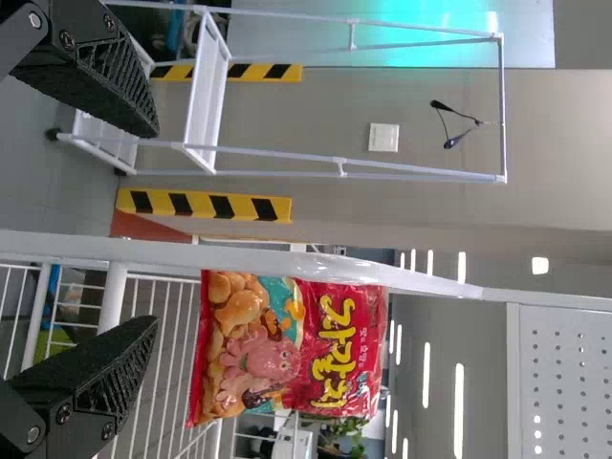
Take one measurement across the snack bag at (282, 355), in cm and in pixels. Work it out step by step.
Physical span ≈ 20.9 cm
Opposite edges: (196, 347), (380, 365)
Span in pixels = sqrt((380 - 196)^2 + (365 - 347)^2) = 185 px
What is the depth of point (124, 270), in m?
0.25
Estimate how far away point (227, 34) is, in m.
1.84
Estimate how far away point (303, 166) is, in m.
1.59
